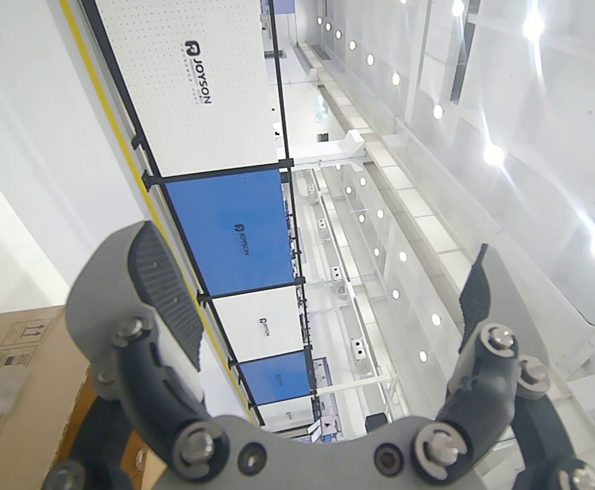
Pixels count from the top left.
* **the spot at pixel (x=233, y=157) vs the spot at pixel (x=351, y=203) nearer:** the spot at pixel (x=233, y=157)
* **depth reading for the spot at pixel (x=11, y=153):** 1.34m
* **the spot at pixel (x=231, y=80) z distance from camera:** 2.28m
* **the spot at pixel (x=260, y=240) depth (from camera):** 3.29m
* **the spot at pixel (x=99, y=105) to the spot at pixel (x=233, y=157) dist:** 0.98m
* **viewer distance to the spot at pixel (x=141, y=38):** 2.04m
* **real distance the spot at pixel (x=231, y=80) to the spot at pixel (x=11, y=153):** 1.43m
